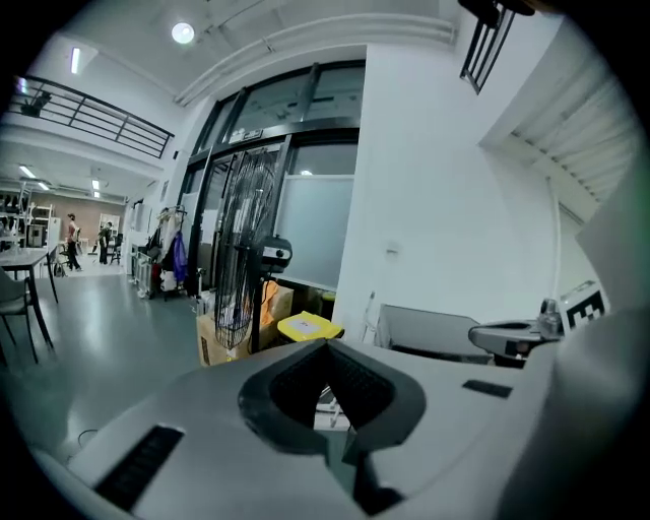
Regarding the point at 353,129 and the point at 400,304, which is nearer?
the point at 400,304

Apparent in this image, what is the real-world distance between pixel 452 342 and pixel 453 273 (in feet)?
2.632

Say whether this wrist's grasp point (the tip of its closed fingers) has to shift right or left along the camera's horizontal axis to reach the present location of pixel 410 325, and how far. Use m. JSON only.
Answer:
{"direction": "right", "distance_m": 0.369}

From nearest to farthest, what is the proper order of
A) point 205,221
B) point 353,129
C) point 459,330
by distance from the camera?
point 459,330
point 353,129
point 205,221

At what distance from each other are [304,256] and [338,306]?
73.8 centimetres

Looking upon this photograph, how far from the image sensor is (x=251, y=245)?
22.68 inches

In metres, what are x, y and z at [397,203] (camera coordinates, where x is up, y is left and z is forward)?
(0.461, -0.578, 1.110)

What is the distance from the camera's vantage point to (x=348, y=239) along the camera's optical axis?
1198mm

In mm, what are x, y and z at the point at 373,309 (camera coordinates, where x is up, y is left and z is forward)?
(-381, -390, 1173)

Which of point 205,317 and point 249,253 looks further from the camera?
point 205,317

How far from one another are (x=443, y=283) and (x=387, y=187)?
0.885 metres

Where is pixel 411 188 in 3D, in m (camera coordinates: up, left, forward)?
(0.591, -0.701, 1.072)

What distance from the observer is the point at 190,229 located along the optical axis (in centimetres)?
224.5

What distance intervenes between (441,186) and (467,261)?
63.9cm

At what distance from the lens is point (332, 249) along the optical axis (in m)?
1.613

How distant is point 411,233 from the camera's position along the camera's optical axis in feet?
3.560

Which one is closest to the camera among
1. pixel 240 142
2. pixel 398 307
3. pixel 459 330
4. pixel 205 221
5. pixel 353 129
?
pixel 459 330

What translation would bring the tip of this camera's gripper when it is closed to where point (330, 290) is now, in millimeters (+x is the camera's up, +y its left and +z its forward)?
(-262, -58, 1526)

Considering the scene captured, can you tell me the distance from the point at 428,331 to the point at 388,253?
705 mm

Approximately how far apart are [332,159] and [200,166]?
116.16 inches

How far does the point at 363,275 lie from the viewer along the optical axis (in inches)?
47.10

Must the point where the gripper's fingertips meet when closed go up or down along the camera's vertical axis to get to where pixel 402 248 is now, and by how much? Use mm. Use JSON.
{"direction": "up", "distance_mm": 157}

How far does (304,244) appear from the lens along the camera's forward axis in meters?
1.722

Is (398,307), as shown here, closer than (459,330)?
No

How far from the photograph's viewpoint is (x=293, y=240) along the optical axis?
1762 millimetres

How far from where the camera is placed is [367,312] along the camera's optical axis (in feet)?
2.381

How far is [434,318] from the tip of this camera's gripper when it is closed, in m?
0.872
